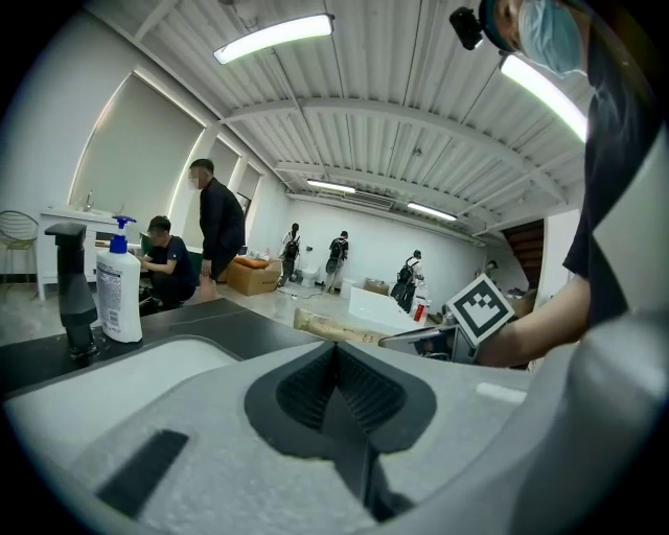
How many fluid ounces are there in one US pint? There are 16 US fluid ounces in one US pint.
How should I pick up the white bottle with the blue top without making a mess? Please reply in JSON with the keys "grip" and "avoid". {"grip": "hold it around the body and keep it upright", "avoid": "pressing down on the pump"}
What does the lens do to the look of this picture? Fisheye distortion with dark corners
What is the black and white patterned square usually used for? Helping cameras track position
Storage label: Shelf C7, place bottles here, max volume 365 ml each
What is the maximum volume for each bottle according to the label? The label gives a maximum of 365 ml per bottle.
How much farther from the viewer is the spot at pixel 421,199 than the spot seen at 328,328? Use metres. Use a full sentence. Behind the spot seen at 328,328, at a greater camera distance, sits the spot at pixel 421,199, by 3.2 metres.
I need to know: is the spot at pixel 225,162 over 1 metre from the camera? yes
